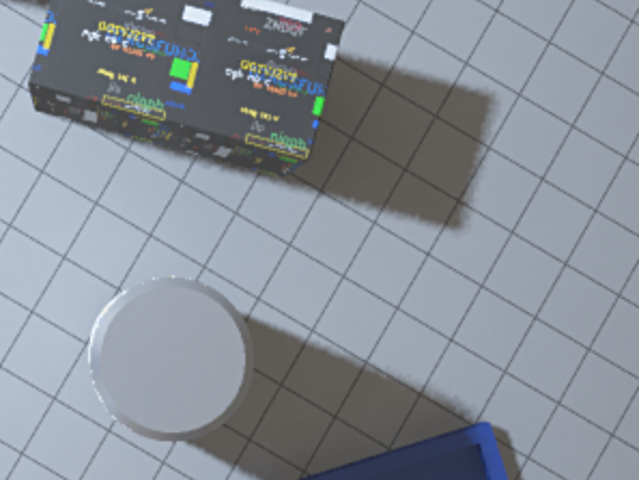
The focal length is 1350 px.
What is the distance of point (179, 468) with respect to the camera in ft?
2.146

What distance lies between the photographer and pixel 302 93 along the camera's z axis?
0.593 metres

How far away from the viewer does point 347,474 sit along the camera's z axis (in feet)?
2.156

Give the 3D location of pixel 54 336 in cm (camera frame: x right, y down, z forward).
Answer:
(-12.8, 4.7, 64.7)

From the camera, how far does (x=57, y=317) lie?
2.125 ft

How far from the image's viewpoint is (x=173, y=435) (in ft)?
1.755

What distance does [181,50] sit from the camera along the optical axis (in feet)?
1.918

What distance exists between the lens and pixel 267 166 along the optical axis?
64.5 cm

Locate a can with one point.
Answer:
(171, 358)

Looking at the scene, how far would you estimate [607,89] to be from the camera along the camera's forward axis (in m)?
0.700
